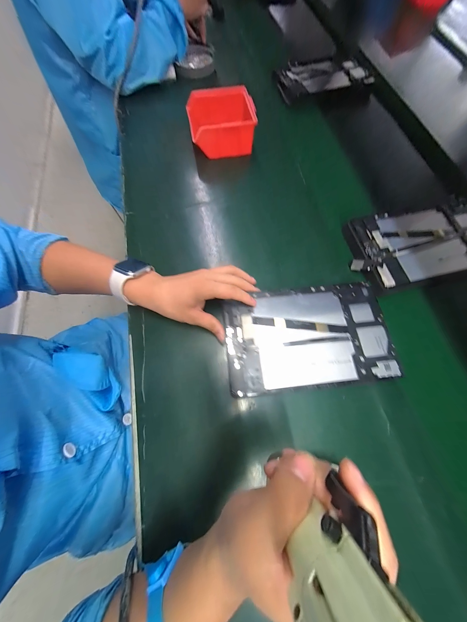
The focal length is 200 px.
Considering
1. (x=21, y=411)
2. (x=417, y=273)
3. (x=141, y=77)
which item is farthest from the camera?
(x=141, y=77)

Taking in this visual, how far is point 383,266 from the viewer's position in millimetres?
345

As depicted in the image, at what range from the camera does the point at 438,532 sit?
8.86 inches

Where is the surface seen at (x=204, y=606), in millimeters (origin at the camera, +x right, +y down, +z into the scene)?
(-21, 210, 143)

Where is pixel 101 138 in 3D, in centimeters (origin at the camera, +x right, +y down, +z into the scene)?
(-40.7, -53.2, 62.0)

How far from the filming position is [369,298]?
31.7 cm

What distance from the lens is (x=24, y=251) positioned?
0.273 m

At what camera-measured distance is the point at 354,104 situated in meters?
0.560

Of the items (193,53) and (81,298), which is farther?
(81,298)

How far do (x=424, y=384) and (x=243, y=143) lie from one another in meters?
0.669

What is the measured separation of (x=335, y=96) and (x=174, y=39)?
43.1cm

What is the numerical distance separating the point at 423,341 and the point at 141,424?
611 millimetres

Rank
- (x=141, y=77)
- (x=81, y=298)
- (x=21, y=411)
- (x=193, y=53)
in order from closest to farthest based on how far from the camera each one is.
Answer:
(x=21, y=411), (x=141, y=77), (x=193, y=53), (x=81, y=298)

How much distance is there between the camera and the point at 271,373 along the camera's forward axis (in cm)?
28.3

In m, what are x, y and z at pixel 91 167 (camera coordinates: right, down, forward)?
(-0.547, -0.551, 0.773)

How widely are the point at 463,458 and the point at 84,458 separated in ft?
2.091

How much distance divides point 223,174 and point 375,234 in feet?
1.116

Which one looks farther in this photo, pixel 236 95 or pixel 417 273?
pixel 236 95

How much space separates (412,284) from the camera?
339 millimetres

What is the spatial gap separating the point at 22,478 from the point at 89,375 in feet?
0.415

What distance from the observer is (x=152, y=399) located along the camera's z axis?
292 millimetres

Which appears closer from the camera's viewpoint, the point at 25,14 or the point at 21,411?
the point at 21,411

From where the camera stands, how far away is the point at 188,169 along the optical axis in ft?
1.976
